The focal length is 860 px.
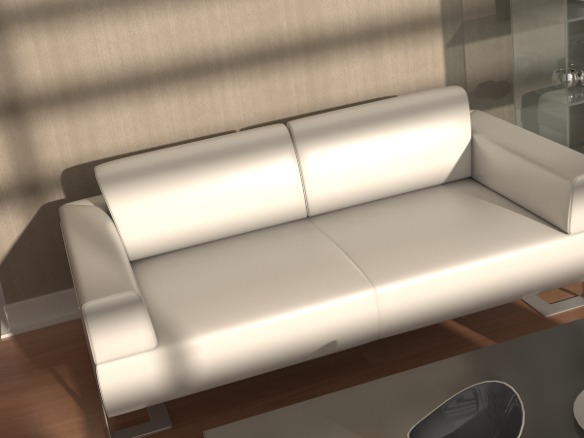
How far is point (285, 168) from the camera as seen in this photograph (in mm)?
3172

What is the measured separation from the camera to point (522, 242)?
2.88 m

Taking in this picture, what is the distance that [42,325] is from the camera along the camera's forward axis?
3532 millimetres

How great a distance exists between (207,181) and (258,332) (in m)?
0.70

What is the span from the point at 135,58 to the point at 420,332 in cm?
150

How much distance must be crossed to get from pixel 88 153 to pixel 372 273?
131 centimetres

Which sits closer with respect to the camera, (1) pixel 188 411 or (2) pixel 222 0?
(1) pixel 188 411

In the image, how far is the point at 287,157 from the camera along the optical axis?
3.17m

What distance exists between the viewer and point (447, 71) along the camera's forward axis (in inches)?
149

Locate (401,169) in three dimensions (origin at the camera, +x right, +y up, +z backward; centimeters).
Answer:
(42, 19, -330)

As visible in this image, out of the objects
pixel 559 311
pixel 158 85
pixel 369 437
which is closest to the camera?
pixel 369 437

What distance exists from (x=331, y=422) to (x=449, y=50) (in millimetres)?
2053

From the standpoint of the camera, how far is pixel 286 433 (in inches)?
87.8

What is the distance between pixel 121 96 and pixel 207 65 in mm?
365

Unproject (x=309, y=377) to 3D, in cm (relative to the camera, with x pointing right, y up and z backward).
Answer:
(6, -54, -298)

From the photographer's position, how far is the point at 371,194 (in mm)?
3292

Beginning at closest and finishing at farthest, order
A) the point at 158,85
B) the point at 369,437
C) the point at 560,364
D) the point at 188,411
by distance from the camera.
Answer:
the point at 369,437 < the point at 560,364 < the point at 188,411 < the point at 158,85

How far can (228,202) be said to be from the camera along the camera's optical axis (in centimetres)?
313

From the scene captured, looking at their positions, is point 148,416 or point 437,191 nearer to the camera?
point 148,416

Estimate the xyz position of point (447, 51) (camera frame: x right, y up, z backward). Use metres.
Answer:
(0.68, 0.73, -3.76)

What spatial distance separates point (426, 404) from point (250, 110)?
1669 mm

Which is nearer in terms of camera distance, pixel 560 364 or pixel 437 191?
pixel 560 364

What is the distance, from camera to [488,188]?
3315 millimetres
